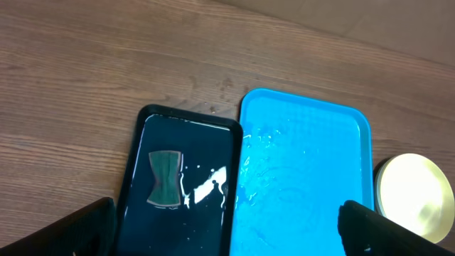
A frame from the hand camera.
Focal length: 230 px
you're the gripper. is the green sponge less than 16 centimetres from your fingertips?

No

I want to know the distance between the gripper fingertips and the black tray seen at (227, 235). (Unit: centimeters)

33.7 centimetres

